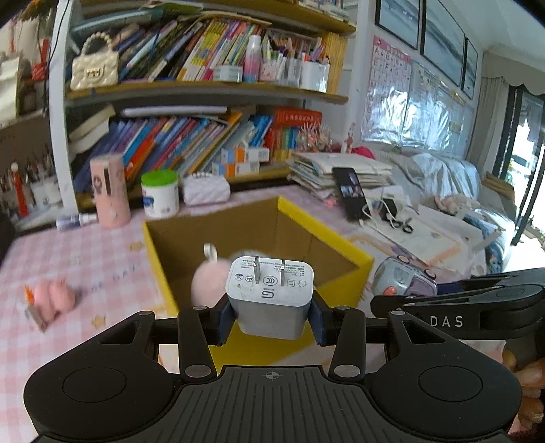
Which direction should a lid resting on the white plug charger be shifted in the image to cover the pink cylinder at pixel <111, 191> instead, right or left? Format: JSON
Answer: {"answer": "left"}
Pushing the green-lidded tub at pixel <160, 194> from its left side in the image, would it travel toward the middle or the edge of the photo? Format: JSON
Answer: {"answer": "the middle"}
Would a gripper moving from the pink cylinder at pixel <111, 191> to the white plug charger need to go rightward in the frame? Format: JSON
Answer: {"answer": "yes"}
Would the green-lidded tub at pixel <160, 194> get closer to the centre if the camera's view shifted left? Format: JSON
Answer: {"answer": "yes"}
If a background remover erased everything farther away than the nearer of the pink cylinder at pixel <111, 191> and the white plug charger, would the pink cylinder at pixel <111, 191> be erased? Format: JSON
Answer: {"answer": "yes"}
